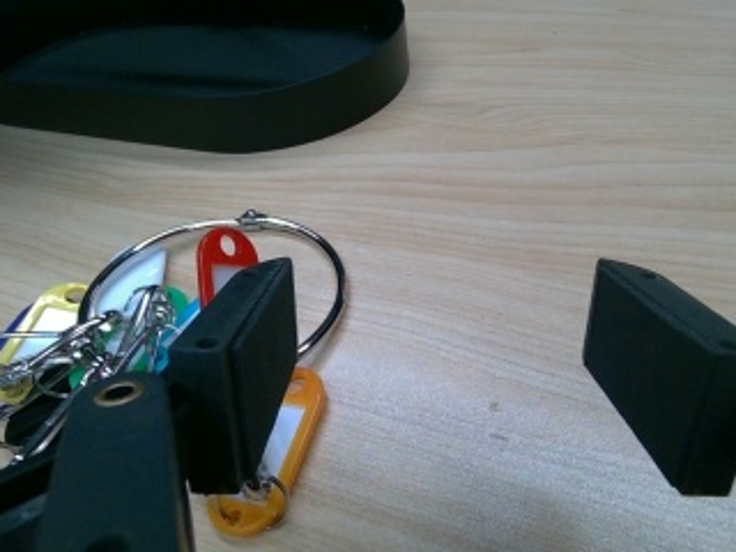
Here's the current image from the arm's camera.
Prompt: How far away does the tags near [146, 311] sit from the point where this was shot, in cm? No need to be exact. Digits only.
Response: 16

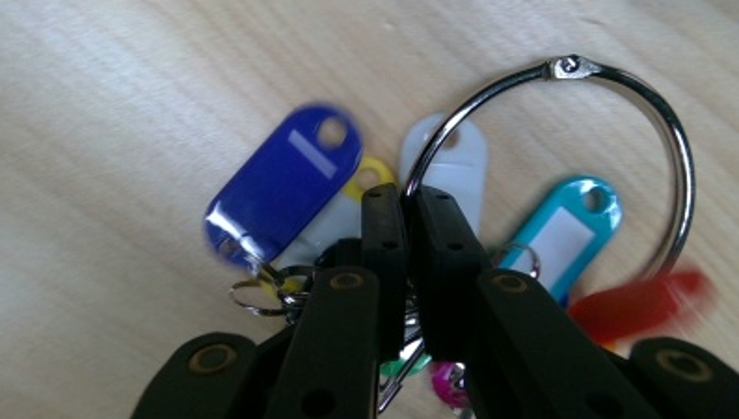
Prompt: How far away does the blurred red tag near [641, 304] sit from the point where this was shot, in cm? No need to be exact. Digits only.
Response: 12

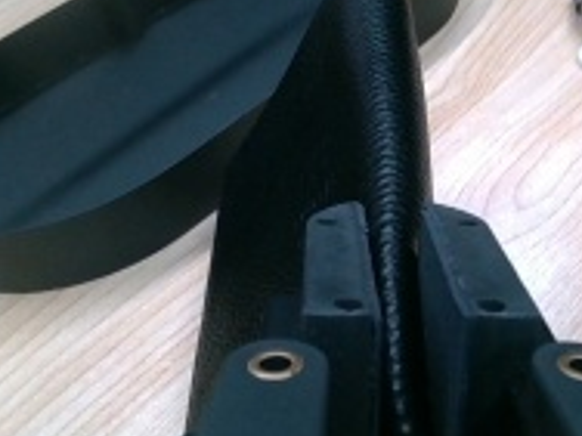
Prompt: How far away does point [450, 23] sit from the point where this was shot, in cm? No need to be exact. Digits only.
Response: 32

